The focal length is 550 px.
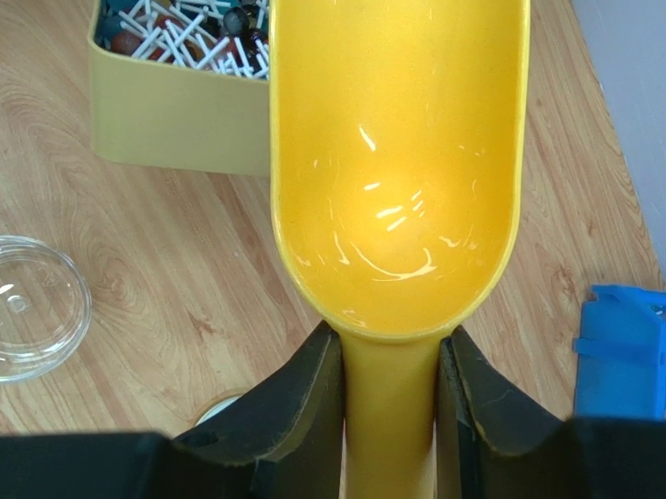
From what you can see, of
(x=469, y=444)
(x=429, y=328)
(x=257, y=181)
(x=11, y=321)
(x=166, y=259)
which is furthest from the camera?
(x=257, y=181)

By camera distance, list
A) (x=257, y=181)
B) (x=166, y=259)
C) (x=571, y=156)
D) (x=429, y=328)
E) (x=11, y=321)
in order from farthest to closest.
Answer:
(x=571, y=156) > (x=257, y=181) > (x=166, y=259) > (x=11, y=321) > (x=429, y=328)

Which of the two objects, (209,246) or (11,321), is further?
(209,246)

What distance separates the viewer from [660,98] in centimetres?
54.7

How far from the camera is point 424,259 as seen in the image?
0.129 m

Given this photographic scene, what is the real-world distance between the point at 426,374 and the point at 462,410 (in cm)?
4.2

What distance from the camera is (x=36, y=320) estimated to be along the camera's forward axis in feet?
1.251

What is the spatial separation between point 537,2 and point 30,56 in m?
0.472

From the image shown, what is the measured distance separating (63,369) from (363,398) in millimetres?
324

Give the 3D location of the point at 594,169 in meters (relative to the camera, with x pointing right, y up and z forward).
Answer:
(0.294, 0.090, 0.593)

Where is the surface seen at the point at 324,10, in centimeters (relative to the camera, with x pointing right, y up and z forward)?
(-0.2, 5.2, 12.2)

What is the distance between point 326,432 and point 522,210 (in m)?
0.501

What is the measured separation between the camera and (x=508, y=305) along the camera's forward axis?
539 mm

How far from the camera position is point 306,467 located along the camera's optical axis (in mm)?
74

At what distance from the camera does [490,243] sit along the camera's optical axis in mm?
124

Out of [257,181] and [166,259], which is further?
[257,181]

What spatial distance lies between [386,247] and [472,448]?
0.226 ft

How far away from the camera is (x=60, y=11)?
1.296 feet

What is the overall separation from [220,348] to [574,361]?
1.244 ft

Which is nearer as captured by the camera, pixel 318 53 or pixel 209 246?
pixel 318 53

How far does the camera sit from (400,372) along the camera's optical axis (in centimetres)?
12.3

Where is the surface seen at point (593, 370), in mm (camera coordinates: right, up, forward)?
(273, -127, 547)

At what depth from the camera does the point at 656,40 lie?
52.6 centimetres
